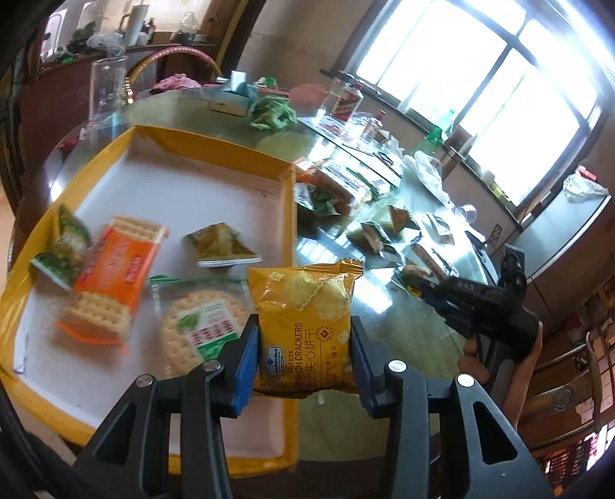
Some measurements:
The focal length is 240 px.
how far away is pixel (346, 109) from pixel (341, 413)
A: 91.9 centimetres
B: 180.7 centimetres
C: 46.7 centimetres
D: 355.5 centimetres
A: 91.9 centimetres
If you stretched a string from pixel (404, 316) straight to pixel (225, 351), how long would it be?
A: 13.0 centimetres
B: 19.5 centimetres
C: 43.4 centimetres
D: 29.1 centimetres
D: 29.1 centimetres
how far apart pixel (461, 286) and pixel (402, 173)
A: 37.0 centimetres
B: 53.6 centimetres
B: 53.6 centimetres
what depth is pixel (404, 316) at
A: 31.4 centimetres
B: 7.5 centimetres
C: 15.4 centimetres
A: 31.4 centimetres
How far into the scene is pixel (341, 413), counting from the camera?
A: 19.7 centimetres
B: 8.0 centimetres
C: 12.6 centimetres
A: 19.7 centimetres
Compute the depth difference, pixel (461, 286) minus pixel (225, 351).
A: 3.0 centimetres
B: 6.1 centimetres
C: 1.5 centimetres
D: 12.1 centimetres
D: 12.1 centimetres
